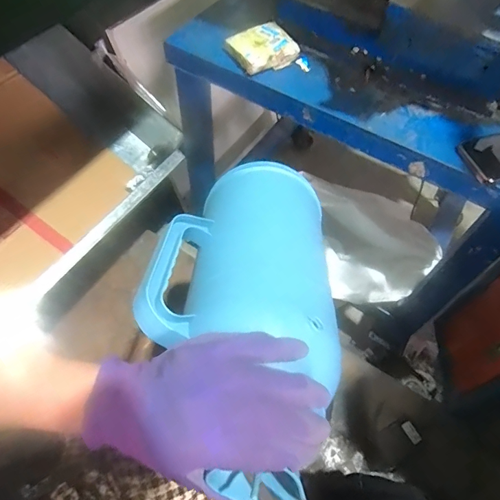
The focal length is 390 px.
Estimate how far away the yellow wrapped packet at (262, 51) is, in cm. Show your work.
Opposite edges: (235, 61), (291, 37)
Physical span: about 9.8 cm
Apparent span = sqrt((291 - 235)^2 + (61 - 37)^2) = 61 px
Depth = focal length * physical span / apparent span = 390 * 9.8 / 61 = 62.7 cm
